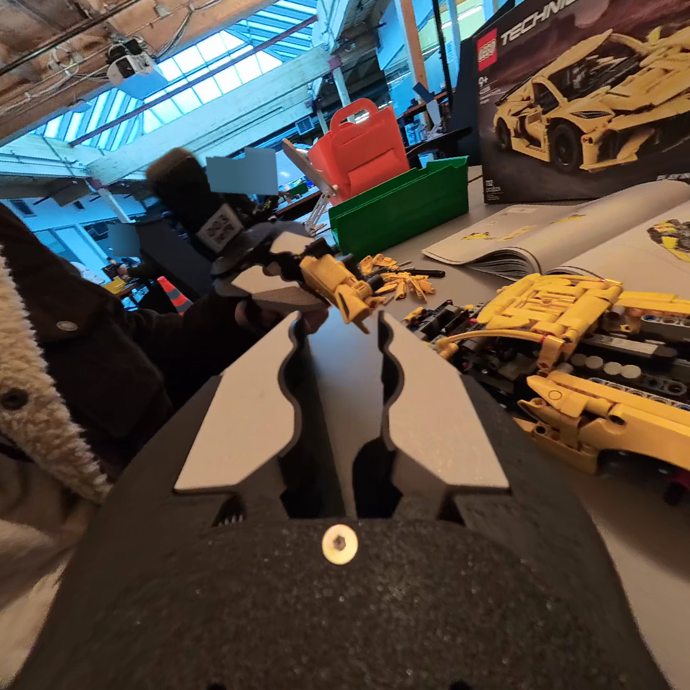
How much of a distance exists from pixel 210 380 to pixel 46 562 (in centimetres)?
25.3

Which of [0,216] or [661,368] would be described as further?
[0,216]

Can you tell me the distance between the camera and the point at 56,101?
3863mm

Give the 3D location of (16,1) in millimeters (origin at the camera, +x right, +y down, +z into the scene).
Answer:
(-3357, -3511, 2960)

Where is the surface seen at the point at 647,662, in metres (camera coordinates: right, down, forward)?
(0.042, 0.044, 0.041)

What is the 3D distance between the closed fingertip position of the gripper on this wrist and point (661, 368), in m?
0.171

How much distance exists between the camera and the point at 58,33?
138.77 inches

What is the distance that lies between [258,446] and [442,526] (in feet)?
0.143

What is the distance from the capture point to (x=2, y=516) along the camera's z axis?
0.196m

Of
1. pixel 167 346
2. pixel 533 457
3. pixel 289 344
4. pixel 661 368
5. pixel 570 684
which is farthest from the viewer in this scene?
pixel 167 346

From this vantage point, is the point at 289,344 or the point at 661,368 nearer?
the point at 289,344

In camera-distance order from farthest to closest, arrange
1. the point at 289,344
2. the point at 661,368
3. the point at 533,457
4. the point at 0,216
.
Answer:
the point at 0,216
the point at 661,368
the point at 289,344
the point at 533,457

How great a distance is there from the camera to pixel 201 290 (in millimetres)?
1145

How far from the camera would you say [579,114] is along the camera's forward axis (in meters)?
0.391

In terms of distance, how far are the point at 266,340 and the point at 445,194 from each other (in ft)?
1.986

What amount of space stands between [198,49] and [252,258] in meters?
7.029

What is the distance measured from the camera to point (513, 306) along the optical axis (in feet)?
0.641

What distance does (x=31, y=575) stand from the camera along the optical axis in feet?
0.659

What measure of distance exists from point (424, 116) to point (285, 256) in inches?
180.53

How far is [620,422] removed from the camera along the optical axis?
5.49 inches

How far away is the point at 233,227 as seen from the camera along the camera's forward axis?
0.927ft

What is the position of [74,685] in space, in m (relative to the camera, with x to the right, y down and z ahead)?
(-0.034, 0.043, 0.036)

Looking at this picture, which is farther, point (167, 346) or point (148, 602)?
point (167, 346)

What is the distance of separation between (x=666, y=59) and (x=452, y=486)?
0.517m

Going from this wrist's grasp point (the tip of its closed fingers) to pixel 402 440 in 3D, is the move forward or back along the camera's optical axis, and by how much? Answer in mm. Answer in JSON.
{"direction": "back", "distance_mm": 80}

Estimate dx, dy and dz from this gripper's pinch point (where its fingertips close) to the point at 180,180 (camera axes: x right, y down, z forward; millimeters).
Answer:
(-127, -113, 74)

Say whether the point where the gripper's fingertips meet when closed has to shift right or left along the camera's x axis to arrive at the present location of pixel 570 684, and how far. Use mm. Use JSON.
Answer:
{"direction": "right", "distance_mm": 29}
